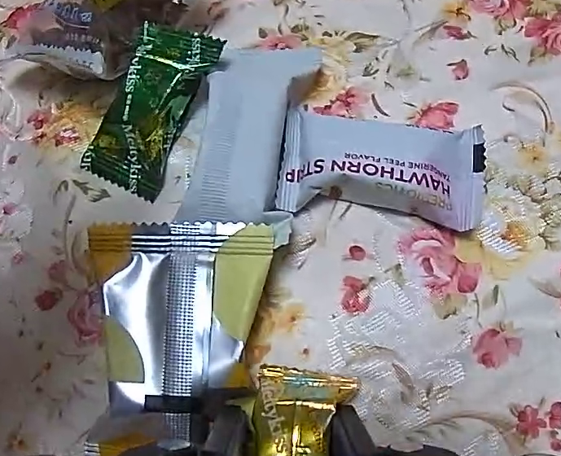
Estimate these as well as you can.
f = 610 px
Find the distance between point (327, 295) and the camera. Measure in inches.
7

Please report the distance between the lens and point (66, 24). Measure in inches.
7

Length of the straight line joining point (40, 241) and point (282, 26) (inches)?
5

the depth at point (120, 15) (inches)?
8

I need to know which is nearer the camera, point (344, 197) or point (282, 26).
point (344, 197)

how far away is point (40, 241) from the camera in this shot
Measure in inches.
8

Depth of point (300, 211) from the viewer (inches)?
7

Measure how far point (120, 15) and point (300, 211) are from each other. Measure in inches.
4

